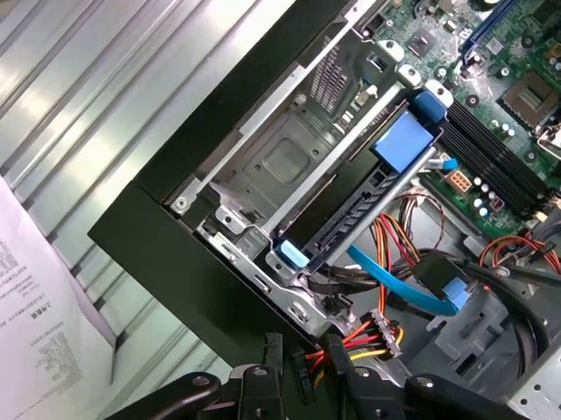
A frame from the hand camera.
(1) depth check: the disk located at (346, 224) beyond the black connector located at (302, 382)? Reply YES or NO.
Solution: YES
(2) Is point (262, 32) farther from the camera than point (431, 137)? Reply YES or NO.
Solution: YES
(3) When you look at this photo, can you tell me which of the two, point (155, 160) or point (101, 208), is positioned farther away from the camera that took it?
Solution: point (101, 208)
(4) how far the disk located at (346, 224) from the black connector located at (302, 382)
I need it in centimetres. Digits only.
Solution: 8
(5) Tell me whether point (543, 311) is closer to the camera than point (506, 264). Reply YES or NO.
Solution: YES
